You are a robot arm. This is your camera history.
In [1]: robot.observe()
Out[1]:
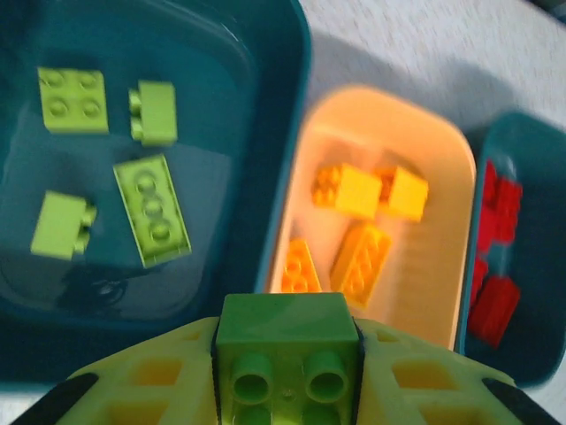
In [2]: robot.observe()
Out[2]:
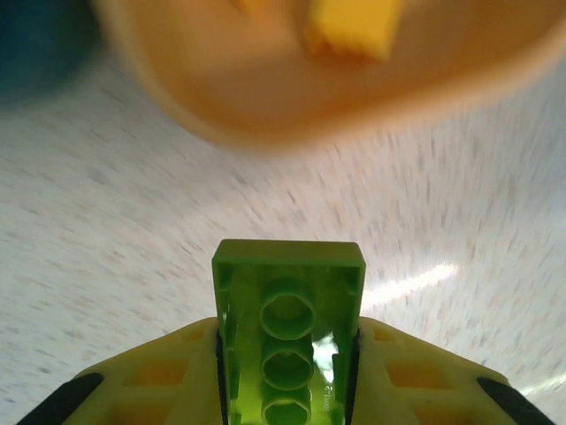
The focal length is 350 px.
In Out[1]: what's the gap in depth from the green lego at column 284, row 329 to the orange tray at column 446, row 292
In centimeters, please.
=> 19.8 centimeters.
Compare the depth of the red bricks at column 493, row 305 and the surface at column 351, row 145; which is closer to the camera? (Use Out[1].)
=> The surface at column 351, row 145.
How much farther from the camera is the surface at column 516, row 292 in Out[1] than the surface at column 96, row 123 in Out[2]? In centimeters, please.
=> 19.0 centimeters.
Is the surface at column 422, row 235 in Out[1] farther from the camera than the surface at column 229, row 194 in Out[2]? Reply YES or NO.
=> YES.
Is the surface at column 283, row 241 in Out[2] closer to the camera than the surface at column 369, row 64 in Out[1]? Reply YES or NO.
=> YES.
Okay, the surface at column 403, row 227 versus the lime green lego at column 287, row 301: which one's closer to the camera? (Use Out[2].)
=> The lime green lego at column 287, row 301.
